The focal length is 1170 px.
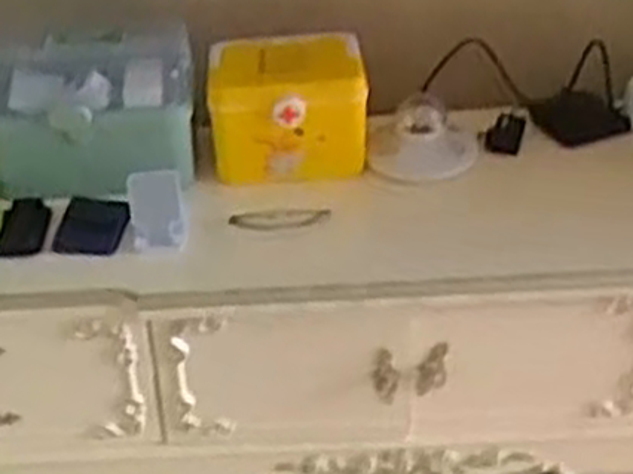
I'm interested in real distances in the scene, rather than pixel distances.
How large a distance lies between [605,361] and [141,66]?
72.4 cm

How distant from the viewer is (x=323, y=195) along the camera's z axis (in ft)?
5.223

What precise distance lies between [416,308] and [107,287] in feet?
1.281

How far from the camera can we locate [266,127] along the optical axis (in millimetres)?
1561

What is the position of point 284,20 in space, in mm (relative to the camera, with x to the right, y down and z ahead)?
(-52, -349, 1872)

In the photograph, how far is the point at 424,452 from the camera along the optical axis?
5.388 feet

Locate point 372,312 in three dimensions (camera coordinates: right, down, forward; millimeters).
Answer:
(70, 96, 1493)

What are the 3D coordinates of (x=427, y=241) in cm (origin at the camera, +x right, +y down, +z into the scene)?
(15.2, 0.6, 163.2)

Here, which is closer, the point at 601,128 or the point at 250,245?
the point at 250,245

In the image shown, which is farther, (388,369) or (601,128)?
(601,128)

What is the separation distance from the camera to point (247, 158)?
1.598 meters

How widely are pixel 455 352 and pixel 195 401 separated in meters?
0.348

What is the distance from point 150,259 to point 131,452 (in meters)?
0.297

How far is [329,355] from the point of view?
1529 mm

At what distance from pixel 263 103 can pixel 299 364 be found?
34.7cm

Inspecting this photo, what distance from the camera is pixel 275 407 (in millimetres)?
1573

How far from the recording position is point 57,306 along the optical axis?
1.433m

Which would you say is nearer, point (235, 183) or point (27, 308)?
point (27, 308)

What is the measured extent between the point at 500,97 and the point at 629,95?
254mm

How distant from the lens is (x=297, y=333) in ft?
4.915

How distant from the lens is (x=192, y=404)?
61.05 inches
